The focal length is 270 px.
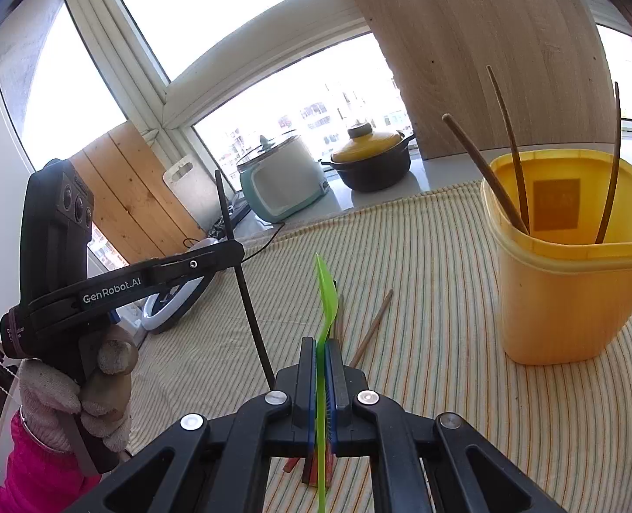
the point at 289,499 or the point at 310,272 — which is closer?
the point at 289,499

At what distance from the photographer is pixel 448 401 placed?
0.591 ft

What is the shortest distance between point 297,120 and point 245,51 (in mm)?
235

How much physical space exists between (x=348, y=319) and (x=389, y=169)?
0.303 meters

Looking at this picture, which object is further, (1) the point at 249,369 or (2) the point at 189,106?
(2) the point at 189,106

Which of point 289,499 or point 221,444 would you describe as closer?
point 221,444

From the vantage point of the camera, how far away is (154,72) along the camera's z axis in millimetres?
517

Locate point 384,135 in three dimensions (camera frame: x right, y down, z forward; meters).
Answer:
(0.128, -0.228, 0.458)

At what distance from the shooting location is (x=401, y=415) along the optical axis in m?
0.066

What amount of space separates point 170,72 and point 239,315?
700mm

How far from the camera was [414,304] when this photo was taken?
0.890ft

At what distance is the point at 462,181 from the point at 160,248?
67.2cm

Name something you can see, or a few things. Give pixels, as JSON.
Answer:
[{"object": "yellow plastic tub", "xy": [575, 285]}, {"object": "lime-green plastic spoon", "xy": [327, 294]}]

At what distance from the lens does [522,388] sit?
152mm

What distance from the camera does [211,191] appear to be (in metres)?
0.755

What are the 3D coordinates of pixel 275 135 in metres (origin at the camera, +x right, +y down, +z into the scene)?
(-0.111, -0.336, 0.683)

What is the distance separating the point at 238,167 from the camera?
52.4cm

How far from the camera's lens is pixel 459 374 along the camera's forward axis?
0.631 ft
